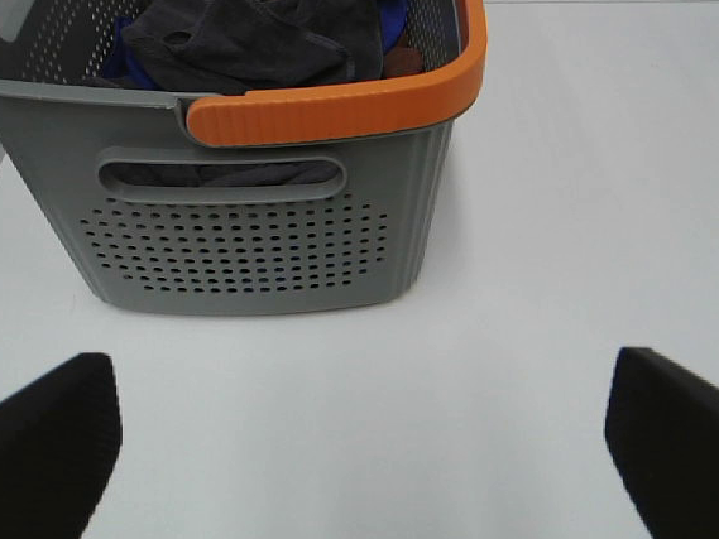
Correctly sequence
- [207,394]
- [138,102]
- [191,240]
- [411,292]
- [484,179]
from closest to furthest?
[138,102] < [191,240] < [207,394] < [411,292] < [484,179]

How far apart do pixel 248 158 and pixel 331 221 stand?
7.1 centimetres

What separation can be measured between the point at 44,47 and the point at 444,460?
1.152ft

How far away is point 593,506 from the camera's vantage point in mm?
352

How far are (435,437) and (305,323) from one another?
112 mm

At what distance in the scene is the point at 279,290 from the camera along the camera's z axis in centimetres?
39.2

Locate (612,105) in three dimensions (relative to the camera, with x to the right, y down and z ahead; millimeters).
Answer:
(235, -153, 574)

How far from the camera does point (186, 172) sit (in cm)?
38.3

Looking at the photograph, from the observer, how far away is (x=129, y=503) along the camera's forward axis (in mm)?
349

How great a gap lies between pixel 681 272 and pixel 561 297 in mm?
94

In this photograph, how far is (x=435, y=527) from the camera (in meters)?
0.344

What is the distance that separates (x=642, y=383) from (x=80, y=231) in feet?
1.039

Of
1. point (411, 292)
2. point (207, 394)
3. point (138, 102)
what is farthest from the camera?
point (411, 292)

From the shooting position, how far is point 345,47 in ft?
1.657

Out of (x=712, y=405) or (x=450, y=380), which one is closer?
(x=712, y=405)

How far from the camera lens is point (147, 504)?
1.144 feet

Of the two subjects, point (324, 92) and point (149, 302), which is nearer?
point (324, 92)

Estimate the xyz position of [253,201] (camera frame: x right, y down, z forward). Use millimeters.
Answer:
(-54, -35, 315)

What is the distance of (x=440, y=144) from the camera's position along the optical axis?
0.319 metres

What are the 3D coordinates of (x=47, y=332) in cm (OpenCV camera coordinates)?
(-20.2, 4.0, 41.2)

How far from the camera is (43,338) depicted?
0.409 metres

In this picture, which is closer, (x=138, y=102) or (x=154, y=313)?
(x=138, y=102)

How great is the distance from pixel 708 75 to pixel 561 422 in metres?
0.424
